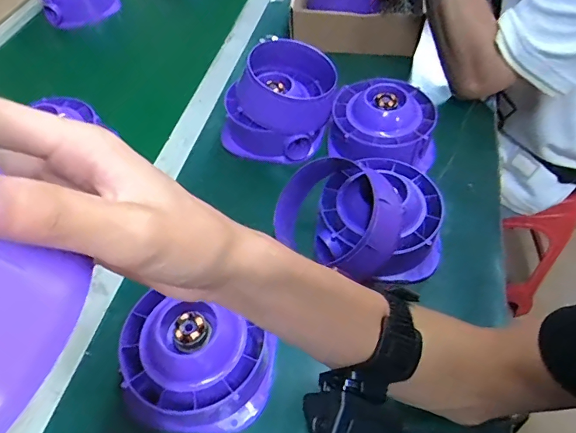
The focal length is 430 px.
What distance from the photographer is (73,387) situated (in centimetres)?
39.8

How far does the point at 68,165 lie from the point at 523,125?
660 mm

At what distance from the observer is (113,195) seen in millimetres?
177

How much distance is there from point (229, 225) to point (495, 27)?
1.569 ft

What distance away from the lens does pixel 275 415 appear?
381 mm

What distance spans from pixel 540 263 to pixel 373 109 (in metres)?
0.755

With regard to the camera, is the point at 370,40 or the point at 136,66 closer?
the point at 370,40

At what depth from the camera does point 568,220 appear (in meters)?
0.901

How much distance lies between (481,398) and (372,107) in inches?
13.40

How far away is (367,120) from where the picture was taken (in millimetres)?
528

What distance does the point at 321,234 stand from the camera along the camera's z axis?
17.73 inches

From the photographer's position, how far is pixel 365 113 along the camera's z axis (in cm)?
53.0

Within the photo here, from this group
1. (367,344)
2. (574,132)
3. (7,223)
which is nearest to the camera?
(7,223)

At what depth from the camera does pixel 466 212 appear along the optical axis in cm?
53.0

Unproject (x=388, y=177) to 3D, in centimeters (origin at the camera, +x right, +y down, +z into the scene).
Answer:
(10.4, -4.0, 45.0)

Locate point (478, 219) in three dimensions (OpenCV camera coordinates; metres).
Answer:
(0.233, 0.003, 0.529)

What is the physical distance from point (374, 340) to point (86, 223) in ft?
0.628

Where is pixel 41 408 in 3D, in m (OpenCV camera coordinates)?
(-0.224, 0.174, 0.394)

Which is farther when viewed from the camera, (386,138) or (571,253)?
(571,253)

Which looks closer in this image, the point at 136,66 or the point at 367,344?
the point at 367,344

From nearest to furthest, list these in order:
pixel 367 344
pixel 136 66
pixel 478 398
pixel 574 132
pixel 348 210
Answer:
pixel 367 344
pixel 478 398
pixel 348 210
pixel 574 132
pixel 136 66

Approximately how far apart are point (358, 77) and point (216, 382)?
1.865 ft

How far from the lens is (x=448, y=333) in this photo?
31.0cm
